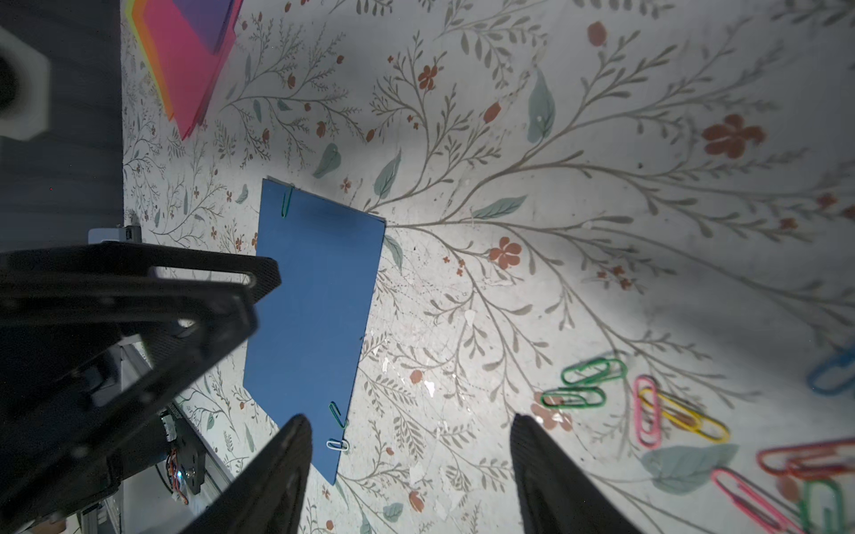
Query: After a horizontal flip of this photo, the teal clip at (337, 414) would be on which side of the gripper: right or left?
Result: right
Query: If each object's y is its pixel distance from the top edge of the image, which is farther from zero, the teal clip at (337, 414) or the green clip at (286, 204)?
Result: the teal clip
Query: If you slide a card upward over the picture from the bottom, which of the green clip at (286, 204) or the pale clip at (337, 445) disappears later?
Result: the green clip
